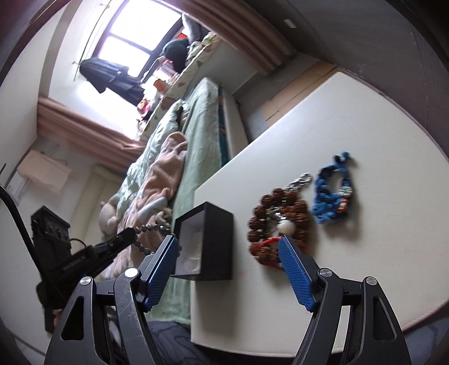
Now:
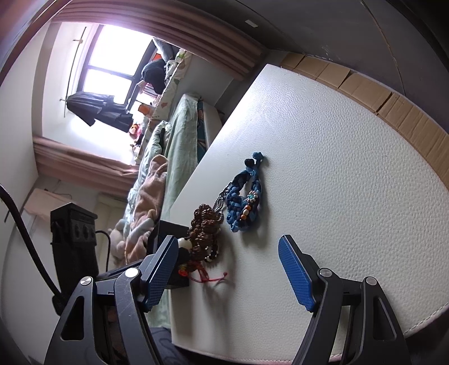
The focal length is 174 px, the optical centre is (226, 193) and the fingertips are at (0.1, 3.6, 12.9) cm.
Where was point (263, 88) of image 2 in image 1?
[338, 93]
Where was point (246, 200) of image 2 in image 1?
[338, 194]
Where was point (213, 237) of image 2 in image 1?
[296, 225]
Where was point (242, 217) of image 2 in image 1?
[341, 210]
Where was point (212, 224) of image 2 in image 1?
[295, 213]
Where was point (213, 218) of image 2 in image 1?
[294, 207]
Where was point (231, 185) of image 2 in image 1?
[315, 177]
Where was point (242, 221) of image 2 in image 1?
[340, 213]
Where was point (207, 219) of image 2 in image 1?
[286, 207]
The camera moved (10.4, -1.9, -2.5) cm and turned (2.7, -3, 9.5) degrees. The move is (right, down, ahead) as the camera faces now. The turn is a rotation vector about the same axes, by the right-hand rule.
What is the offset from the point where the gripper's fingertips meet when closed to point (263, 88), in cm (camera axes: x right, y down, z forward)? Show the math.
In image 1: (338, 93)
Lens distortion: too large to triangulate
Estimated depth ≈ 22.2 cm
Right of the camera ≈ 5.5 cm
Down from the camera ≈ -15.7 cm
Offset = (right, down, depth) - fingertips = (5.5, -15.7, 22.2) - (0.1, 3.6, 12.9) = (5.4, -19.3, 9.3) cm
Would closing now pinch that exact spot? no
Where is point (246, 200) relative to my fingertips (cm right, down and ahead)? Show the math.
In image 1: (338, 194)
Lens distortion: too large to triangulate
Estimated depth ≈ 17.1 cm
Right of the camera = (x - centre x) * depth / focal length = (246 - 226) * 17.1 / 174 = 2.0 cm
Down from the camera = (y - centre y) * depth / focal length = (200 - 193) * 17.1 / 174 = 0.7 cm
Offset = (right, down, depth) - fingertips = (2.0, 0.7, 17.1) - (0.1, 3.6, 12.9) = (1.9, -2.9, 4.2) cm
Would closing now pinch that exact spot? no
